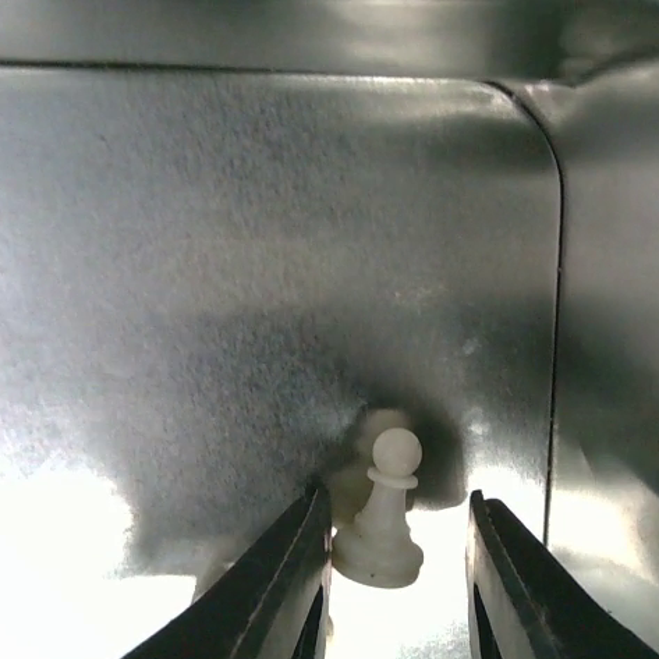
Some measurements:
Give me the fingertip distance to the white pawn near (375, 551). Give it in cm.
The gap is 0.6cm.
